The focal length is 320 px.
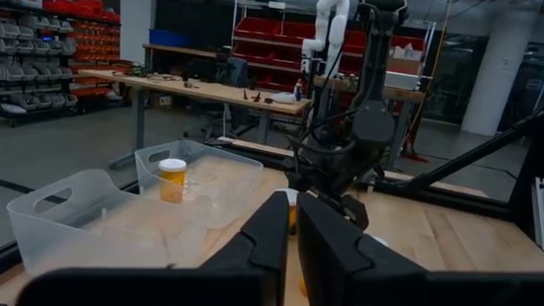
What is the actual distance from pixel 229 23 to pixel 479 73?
3681 millimetres

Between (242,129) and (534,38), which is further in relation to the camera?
(534,38)

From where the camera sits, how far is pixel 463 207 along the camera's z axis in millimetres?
716

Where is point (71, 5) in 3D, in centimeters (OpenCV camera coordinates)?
(-236.5, -174.0, 369.5)

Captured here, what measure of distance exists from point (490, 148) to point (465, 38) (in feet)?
16.015

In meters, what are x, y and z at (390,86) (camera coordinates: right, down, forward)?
(0.820, -0.462, 2.226)

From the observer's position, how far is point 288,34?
13.125 ft

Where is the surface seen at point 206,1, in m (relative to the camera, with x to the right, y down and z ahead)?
(-0.909, -2.107, 4.416)

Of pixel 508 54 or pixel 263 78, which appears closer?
pixel 263 78

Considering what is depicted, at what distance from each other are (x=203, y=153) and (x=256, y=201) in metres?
0.247

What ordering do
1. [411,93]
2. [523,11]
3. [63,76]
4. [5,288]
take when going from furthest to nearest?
[523,11] > [63,76] > [411,93] > [5,288]

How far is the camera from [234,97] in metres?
2.338

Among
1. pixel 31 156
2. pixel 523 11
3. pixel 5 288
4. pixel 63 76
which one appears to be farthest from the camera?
pixel 523 11

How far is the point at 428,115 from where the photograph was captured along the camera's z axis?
497.3cm

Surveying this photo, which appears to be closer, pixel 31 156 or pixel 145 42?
pixel 31 156

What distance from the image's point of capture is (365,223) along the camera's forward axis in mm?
464

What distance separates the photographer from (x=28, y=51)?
3.390 m

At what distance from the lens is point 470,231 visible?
62.3 cm

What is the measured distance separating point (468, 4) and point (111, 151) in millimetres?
5044

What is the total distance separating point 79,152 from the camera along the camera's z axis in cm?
290.9

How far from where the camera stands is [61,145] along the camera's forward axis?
9.856ft

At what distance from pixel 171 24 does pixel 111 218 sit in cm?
466.9

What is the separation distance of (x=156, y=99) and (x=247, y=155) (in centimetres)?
425.3
